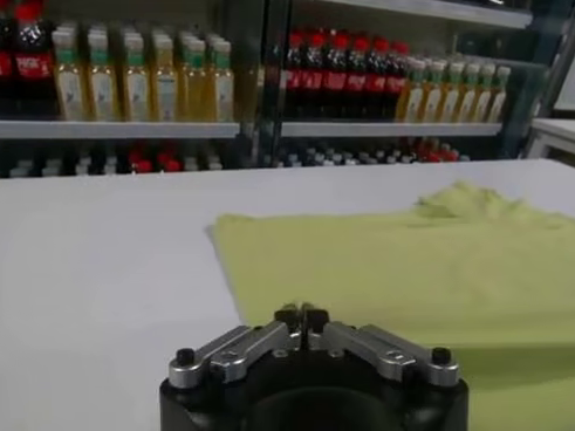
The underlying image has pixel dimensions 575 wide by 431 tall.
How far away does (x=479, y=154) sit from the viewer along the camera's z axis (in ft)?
4.993

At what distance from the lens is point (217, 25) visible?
1.146 meters

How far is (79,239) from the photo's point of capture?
0.367 meters

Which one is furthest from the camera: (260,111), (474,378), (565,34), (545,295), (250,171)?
(565,34)

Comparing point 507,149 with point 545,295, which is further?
point 507,149

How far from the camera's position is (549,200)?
24.27 inches

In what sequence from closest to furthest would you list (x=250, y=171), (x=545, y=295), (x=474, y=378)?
(x=474, y=378) → (x=545, y=295) → (x=250, y=171)

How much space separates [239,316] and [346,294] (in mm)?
99

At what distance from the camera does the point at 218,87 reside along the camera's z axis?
1.002 metres

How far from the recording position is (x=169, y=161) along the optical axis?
3.481ft

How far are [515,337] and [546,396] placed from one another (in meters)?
0.047

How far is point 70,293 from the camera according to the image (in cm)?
30.1

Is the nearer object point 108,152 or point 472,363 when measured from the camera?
point 472,363

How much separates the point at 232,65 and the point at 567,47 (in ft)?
3.459

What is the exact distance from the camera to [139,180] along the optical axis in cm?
49.8

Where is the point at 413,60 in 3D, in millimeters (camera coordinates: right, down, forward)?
(405, -497, 1242)

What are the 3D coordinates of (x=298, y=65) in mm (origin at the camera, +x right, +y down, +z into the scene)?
(28, -412, 1057)

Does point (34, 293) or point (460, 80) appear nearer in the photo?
point (34, 293)

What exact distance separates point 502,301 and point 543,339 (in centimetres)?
5.4

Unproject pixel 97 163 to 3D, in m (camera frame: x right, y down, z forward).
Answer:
(-0.540, -0.148, 1.080)

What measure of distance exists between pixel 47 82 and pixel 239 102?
44.8 centimetres

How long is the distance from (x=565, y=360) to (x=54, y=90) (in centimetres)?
102.6

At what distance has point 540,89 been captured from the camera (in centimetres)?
128.2
